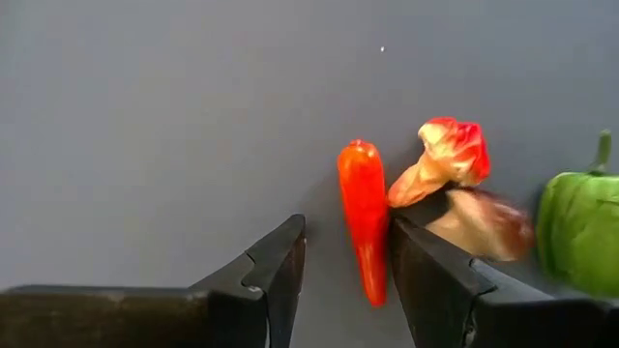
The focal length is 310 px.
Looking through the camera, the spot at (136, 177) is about 109mm away.
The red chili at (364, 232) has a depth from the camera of 98mm.
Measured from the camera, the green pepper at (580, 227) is 92mm away.
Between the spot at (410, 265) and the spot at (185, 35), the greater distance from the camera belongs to the spot at (185, 35).
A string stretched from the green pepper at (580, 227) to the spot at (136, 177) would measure 143mm.
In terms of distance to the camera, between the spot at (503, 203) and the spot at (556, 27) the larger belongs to the spot at (556, 27).
